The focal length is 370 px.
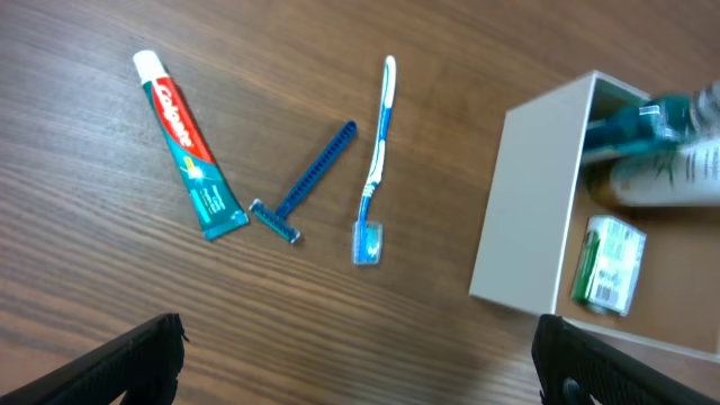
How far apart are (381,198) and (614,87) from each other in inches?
7.86

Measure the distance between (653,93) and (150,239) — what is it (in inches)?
21.60

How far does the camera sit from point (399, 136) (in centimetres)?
33.3

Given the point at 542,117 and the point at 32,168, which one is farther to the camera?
the point at 542,117

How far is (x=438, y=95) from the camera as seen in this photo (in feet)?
1.139

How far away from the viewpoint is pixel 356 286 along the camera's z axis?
311mm

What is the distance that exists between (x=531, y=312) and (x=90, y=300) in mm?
315

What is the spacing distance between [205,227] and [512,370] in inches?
12.06

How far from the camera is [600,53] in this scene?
1.342 feet

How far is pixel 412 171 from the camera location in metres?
0.334

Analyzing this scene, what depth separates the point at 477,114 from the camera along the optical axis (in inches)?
14.08

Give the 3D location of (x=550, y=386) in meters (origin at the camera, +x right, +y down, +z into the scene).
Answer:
(0.046, 0.044, 0.087)

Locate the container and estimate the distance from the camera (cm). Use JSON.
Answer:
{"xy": [529, 214], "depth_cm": 28.8}

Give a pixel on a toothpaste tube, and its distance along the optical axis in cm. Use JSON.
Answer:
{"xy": [185, 146], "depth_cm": 26.9}

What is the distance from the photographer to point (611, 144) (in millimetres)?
270

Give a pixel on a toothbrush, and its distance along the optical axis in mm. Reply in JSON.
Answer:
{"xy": [375, 163], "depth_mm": 317}

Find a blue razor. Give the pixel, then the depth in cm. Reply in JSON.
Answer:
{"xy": [306, 185], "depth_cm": 29.9}

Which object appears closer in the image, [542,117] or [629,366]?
[629,366]

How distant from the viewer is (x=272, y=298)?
29.2 centimetres

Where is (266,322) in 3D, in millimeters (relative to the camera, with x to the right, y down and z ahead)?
(-75, 94, 290)

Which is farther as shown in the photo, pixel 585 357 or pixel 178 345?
pixel 178 345
